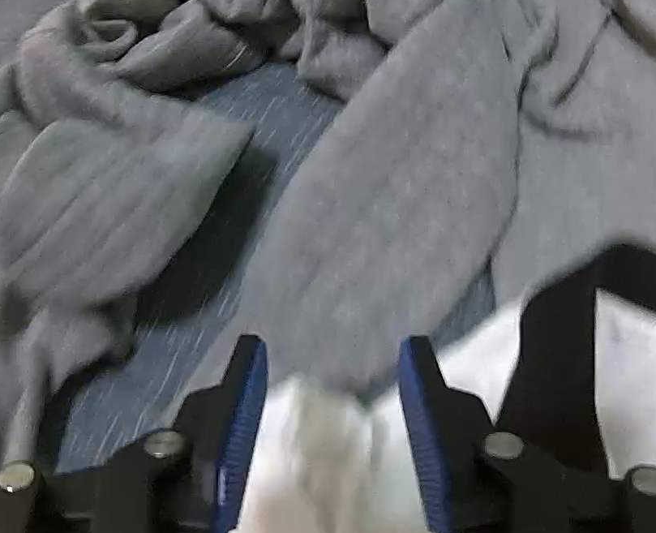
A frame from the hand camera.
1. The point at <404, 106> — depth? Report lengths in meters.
approx. 0.203 m
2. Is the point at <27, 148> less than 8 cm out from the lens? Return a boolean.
false
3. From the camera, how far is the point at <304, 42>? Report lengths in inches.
approx. 10.4 in
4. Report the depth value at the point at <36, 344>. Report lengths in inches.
approx. 7.6 in
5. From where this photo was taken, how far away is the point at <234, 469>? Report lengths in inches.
approx. 3.3 in
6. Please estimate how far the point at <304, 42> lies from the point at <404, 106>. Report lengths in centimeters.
approx. 9.7 cm
